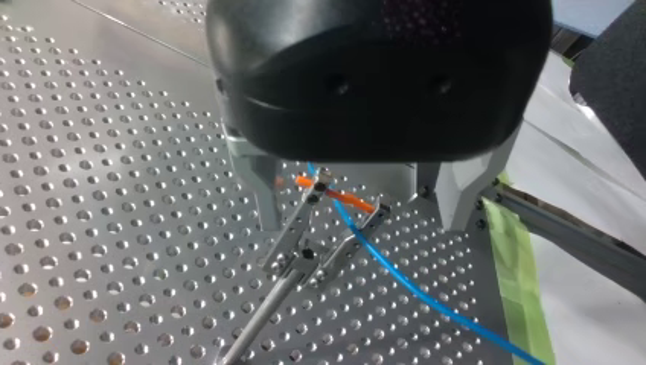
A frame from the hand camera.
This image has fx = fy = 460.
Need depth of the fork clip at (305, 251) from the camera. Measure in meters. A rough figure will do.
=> Estimated at 0.20 meters.
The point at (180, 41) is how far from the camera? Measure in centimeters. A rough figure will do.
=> Estimated at 47 centimeters.
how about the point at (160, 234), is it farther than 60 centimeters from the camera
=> no
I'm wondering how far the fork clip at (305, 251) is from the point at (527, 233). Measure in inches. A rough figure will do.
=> They're about 15 inches apart.
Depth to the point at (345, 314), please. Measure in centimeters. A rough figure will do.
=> Depth: 34 centimeters.
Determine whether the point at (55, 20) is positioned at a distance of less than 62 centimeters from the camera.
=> yes
